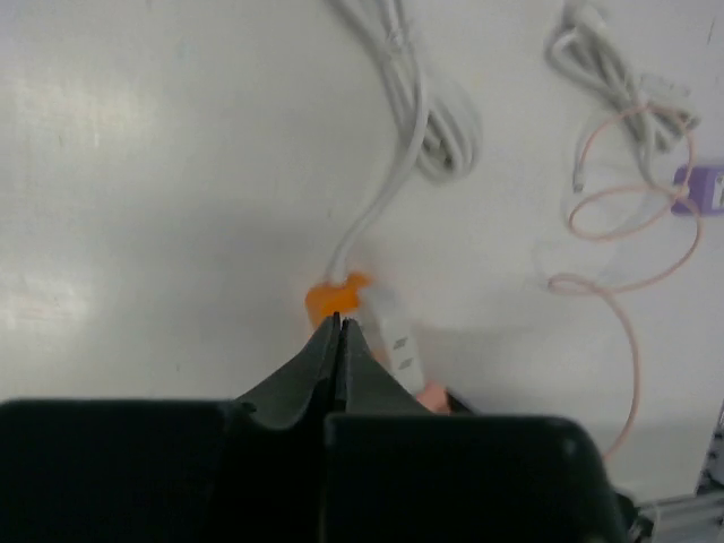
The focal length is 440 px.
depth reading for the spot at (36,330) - 25.0 cm
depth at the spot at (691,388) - 54.5 cm
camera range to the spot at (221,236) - 28.1 cm
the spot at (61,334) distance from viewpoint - 25.5 cm
